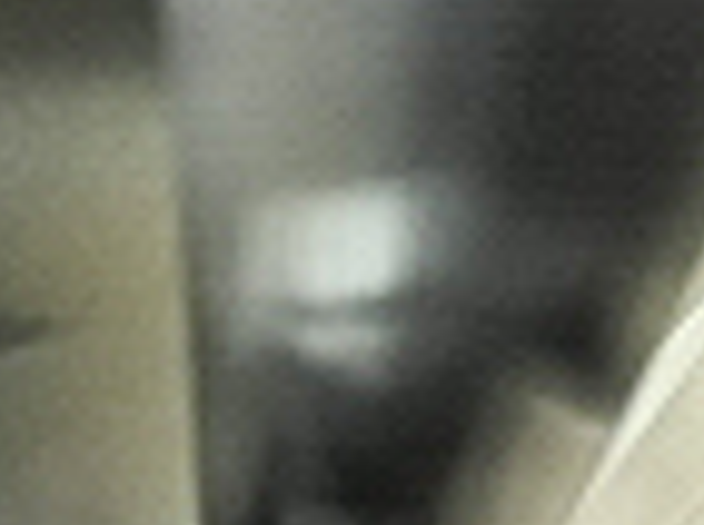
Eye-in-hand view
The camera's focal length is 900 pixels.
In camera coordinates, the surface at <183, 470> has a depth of 7.9 inches.
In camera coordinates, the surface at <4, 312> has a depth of 5.4 inches.
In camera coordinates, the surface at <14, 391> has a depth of 5.9 inches.
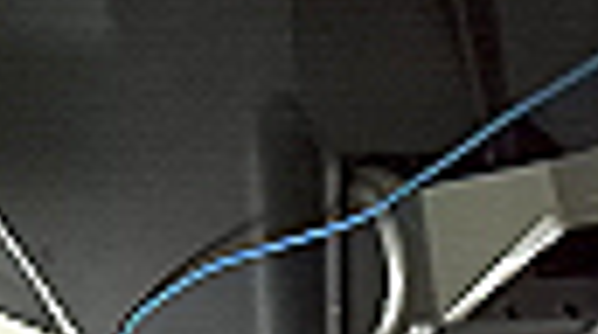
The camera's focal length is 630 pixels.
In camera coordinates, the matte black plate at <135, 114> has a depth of 16.2 inches.
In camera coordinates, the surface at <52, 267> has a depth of 14.8 inches.
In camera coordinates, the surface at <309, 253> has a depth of 16.1 inches.
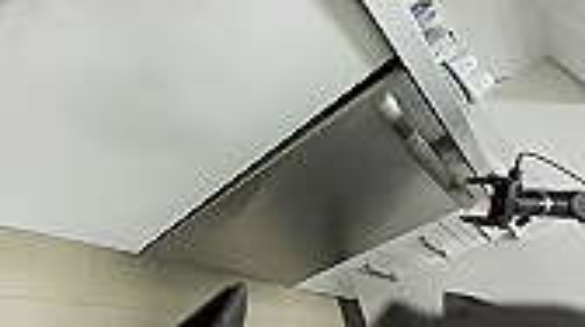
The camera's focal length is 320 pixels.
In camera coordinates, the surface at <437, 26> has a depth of 44.2 inches.
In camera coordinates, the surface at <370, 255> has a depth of 44.8 inches.
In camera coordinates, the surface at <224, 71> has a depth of 18.0 inches.
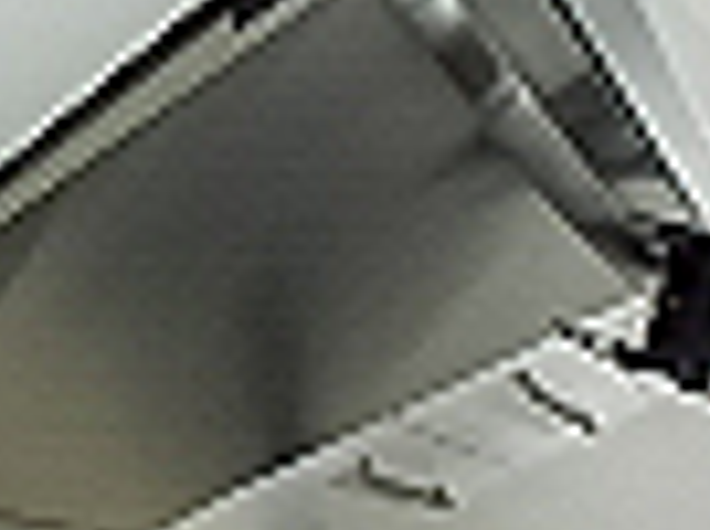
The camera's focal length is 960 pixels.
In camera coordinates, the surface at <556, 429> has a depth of 55.2 inches.
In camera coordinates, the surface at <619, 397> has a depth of 55.0 inches.
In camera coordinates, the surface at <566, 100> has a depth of 27.6 inches.
